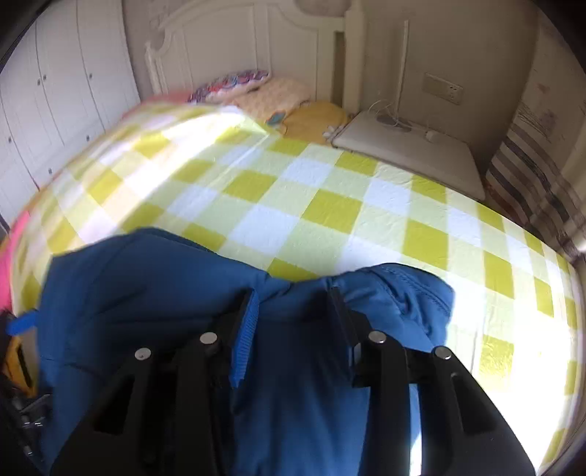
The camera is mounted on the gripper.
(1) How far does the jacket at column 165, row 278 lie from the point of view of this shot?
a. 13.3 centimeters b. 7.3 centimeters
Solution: a
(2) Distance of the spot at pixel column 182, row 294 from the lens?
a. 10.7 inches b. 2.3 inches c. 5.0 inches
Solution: c
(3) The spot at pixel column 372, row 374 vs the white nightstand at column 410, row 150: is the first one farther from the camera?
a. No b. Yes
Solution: a
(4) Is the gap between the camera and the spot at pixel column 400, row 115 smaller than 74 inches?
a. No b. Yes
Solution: b
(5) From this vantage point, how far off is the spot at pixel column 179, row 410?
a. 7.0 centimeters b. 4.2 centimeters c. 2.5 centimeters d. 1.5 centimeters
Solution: b
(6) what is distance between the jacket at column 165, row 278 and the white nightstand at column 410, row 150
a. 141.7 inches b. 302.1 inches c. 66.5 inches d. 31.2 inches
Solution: d
